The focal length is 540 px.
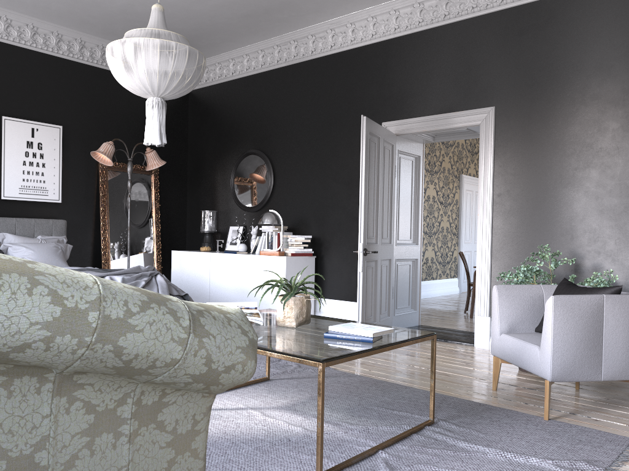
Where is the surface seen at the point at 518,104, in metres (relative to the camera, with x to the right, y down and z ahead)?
(2.07, -1.44, 5.51)

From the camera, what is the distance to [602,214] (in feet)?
16.4

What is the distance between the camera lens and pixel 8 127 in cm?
693

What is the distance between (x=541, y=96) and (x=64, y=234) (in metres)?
6.14

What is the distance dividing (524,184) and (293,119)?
3.36 meters

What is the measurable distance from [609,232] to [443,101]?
7.33ft

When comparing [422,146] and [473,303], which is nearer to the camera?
[422,146]

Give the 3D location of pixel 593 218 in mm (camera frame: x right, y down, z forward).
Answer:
(2587, -264, 5059)

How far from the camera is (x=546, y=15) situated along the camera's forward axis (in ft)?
17.5

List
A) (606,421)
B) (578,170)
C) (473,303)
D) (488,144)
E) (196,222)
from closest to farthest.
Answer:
(606,421) < (578,170) < (488,144) < (473,303) < (196,222)

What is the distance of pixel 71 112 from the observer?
759 centimetres

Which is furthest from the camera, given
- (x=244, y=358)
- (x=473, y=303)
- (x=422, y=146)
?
(x=473, y=303)

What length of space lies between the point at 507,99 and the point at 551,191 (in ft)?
3.49

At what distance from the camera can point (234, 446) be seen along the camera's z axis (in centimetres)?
290

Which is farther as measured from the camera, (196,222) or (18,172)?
(196,222)

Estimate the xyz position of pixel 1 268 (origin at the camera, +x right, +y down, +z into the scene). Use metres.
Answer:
(-0.57, 0.04, 0.99)

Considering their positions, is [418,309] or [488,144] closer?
[488,144]

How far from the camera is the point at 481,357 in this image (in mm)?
5287

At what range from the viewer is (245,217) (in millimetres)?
8165

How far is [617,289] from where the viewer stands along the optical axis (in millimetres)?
3589

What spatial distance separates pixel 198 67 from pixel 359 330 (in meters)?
2.61

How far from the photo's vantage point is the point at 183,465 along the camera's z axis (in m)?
1.49

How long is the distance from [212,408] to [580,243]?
146 inches
